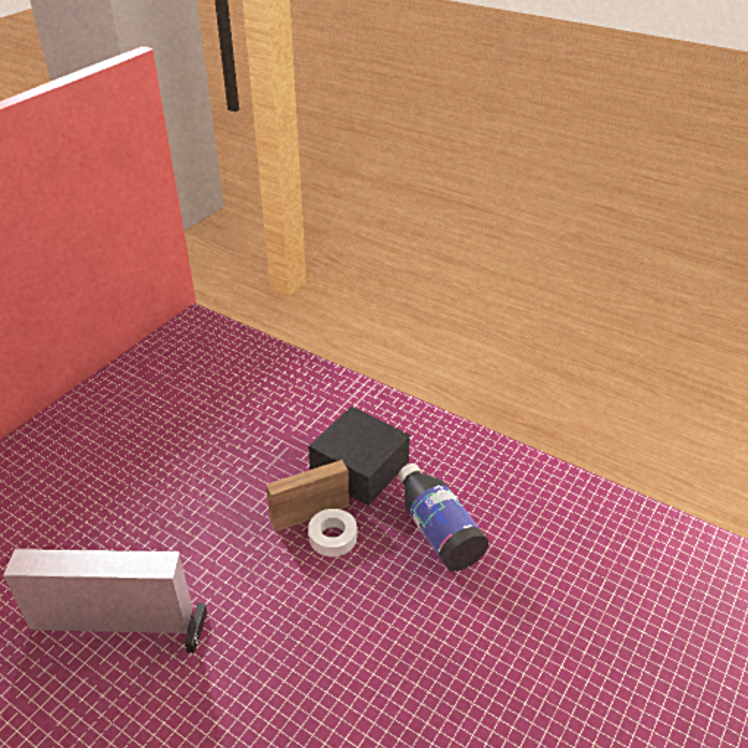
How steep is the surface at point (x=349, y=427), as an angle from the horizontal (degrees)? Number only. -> 0
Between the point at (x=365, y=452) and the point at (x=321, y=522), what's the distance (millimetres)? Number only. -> 110
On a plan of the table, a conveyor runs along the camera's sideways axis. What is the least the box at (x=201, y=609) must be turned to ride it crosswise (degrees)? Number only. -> 6
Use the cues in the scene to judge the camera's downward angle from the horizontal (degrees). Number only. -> 40
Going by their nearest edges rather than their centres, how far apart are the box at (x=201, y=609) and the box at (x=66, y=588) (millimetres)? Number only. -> 7
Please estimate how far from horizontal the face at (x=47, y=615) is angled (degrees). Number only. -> 90
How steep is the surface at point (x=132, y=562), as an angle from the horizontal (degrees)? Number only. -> 0
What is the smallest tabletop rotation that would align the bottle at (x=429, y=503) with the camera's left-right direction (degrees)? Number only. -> 63
